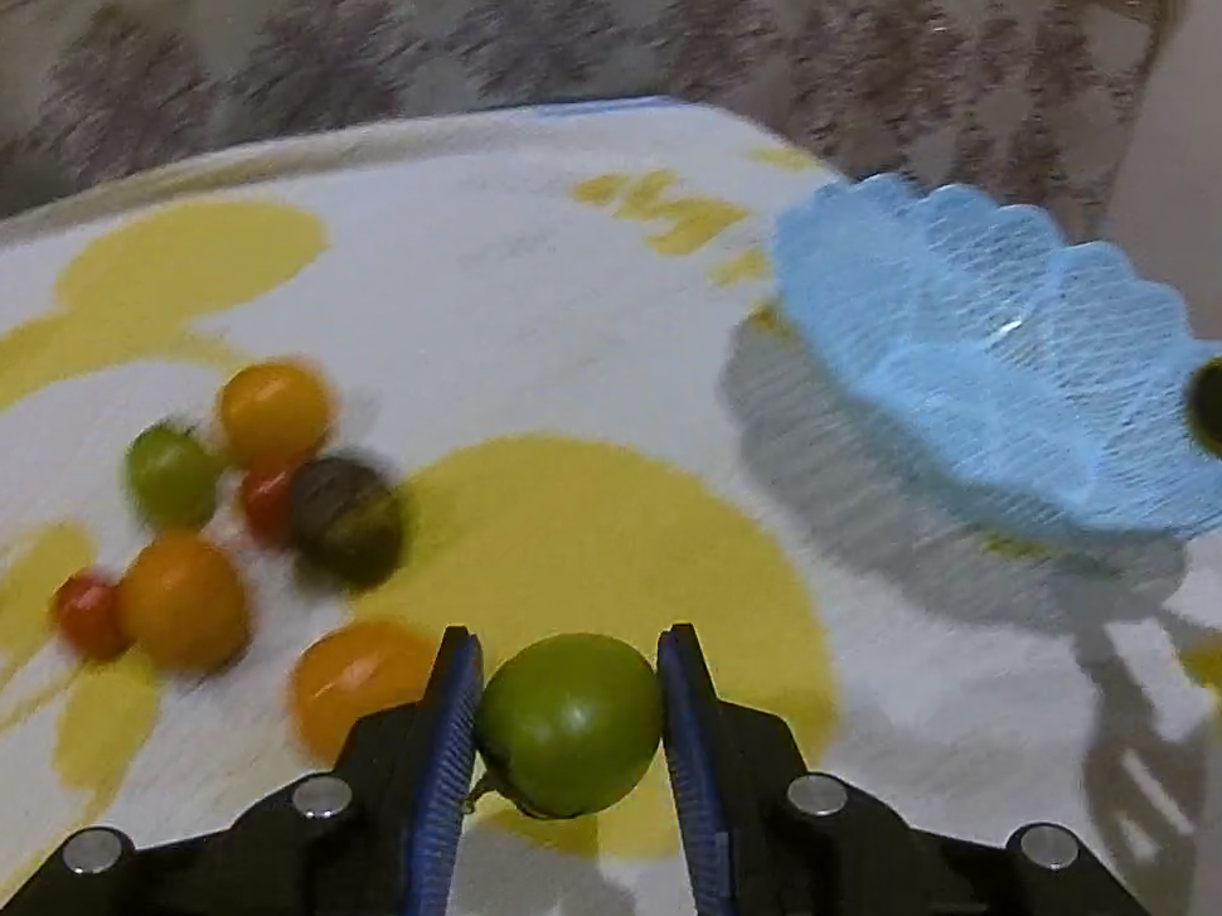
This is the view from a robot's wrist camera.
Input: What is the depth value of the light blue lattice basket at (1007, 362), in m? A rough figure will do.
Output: Around 0.32 m.
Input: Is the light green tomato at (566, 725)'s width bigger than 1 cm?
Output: yes
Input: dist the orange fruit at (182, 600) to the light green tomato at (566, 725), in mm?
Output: Just about 134 mm.
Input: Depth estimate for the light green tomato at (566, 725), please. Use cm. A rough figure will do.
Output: 10 cm from the camera.
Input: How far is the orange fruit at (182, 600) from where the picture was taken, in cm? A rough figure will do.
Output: About 19 cm.
